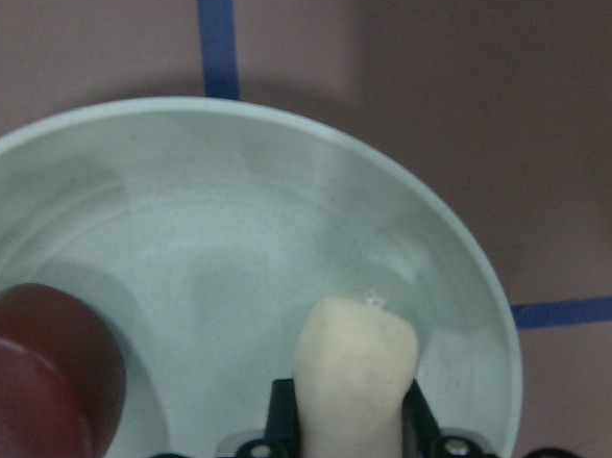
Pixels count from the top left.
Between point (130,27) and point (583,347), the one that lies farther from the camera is point (583,347).
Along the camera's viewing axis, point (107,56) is 0.139m out.
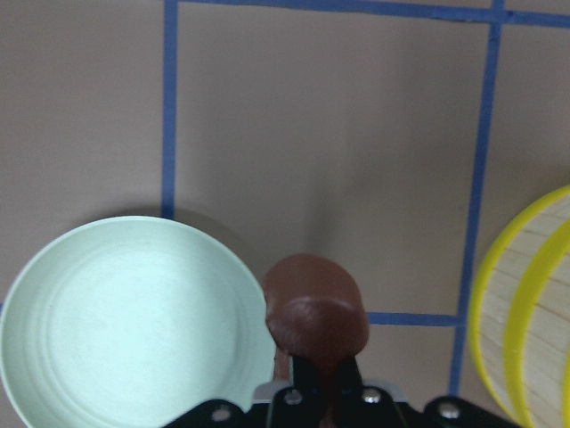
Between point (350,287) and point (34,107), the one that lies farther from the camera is point (34,107).
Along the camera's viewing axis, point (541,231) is 0.294m out.
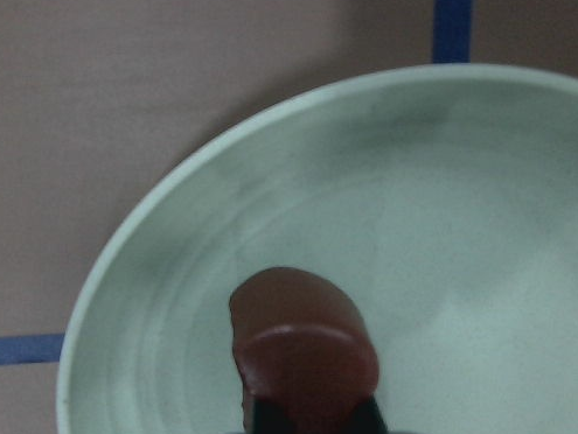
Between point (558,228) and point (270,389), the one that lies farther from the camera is point (558,228).
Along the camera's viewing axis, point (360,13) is 0.139m out.
